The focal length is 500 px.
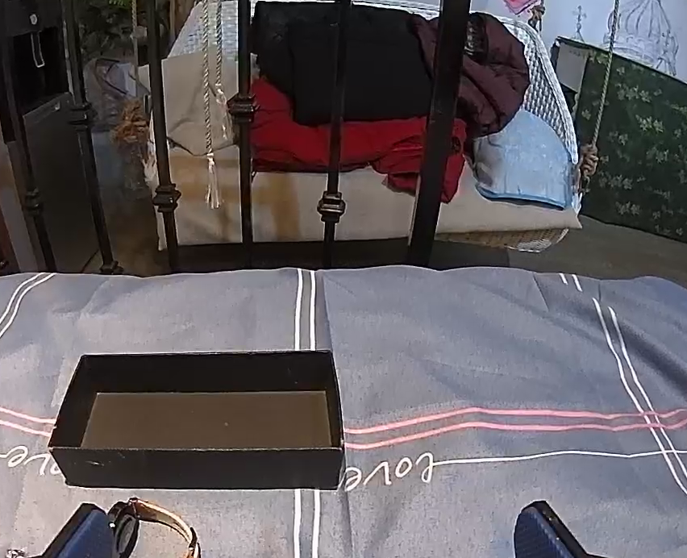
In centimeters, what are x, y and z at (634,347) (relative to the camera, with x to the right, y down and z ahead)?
(29.4, 5.6, 43.4)

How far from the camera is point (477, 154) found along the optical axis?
1.25 m

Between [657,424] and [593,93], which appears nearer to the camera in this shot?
[657,424]

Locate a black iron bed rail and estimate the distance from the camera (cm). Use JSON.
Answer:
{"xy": [156, 84], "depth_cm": 55.9}

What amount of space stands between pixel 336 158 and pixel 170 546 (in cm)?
48.0

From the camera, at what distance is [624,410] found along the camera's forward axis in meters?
0.38

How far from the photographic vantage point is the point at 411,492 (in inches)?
11.85

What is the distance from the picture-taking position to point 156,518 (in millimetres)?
275

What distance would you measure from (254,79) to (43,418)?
1176 mm

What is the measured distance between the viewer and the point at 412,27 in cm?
127.6

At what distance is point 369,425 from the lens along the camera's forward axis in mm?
353

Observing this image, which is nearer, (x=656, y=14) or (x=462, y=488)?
(x=462, y=488)

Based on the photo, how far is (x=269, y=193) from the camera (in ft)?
3.68

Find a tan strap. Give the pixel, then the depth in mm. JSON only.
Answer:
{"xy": [157, 552], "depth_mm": 257}

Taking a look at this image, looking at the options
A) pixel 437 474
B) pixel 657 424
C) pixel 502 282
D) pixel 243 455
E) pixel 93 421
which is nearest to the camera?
pixel 243 455

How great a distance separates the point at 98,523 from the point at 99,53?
2139 millimetres

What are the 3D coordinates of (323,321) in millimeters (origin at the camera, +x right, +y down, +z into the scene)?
(-18, 38, 451)

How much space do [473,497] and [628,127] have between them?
2.00 meters

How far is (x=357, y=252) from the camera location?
50.46 inches
